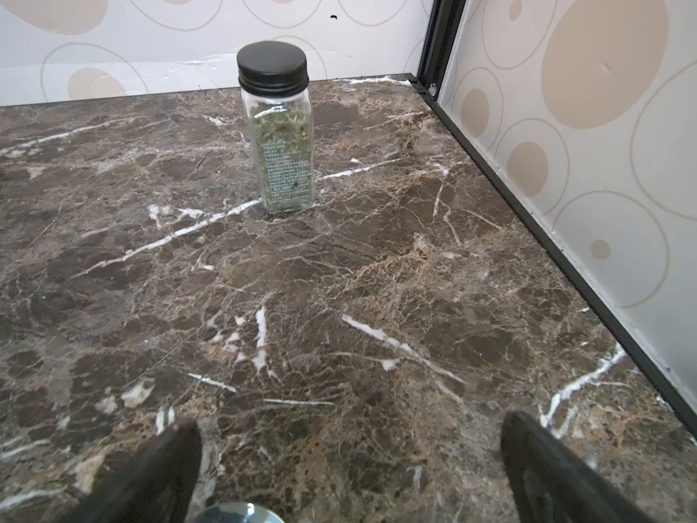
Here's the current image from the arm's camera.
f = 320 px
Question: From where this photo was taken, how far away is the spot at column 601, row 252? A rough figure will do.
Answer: about 29 centimetres

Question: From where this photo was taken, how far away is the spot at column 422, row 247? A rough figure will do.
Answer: about 25 centimetres

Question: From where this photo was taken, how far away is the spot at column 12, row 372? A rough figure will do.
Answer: about 18 centimetres

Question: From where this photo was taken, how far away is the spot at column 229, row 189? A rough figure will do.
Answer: about 27 centimetres

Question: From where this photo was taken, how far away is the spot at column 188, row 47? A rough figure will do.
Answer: about 36 centimetres

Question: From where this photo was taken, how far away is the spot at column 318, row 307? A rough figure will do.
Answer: about 22 centimetres

